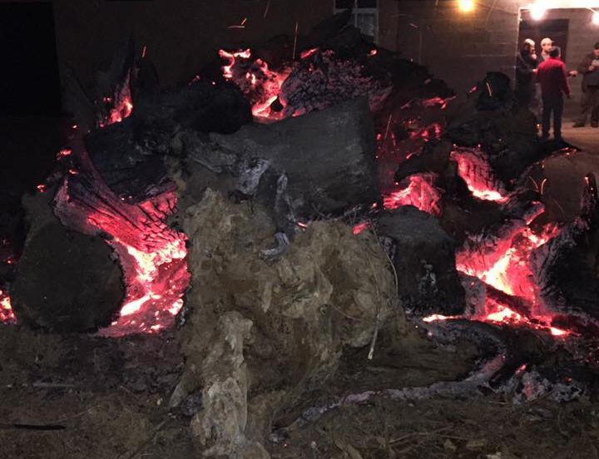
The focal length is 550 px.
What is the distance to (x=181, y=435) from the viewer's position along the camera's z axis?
108 inches

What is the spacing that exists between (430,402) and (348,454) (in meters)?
0.65

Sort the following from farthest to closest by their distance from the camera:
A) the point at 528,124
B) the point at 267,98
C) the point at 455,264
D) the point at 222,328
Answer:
1. the point at 267,98
2. the point at 528,124
3. the point at 455,264
4. the point at 222,328

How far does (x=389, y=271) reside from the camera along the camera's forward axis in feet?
10.1

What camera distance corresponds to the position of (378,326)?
2.88 metres

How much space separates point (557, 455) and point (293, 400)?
1.26 meters

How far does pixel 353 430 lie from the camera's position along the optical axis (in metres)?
2.75

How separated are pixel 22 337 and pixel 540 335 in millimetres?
3432

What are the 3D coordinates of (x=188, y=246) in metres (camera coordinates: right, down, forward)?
(-0.59, 0.09, 2.92)

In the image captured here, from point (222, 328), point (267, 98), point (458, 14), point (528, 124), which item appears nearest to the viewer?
point (222, 328)

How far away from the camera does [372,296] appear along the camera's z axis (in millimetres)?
2852

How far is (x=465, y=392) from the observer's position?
306 cm

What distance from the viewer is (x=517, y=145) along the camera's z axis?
15.8 ft

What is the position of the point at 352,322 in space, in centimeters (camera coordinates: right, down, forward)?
(27, 48, 288)

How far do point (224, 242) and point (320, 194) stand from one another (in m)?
1.43

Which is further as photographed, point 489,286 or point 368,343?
point 489,286

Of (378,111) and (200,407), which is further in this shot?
(378,111)

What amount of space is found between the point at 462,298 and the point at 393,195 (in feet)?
4.27

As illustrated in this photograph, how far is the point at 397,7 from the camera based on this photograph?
428 inches

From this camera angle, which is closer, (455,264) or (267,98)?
(455,264)

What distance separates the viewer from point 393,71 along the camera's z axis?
5.89 metres

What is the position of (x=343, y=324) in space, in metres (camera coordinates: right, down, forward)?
(0.23, 0.50, 2.88)

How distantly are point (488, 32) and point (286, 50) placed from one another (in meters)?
6.91
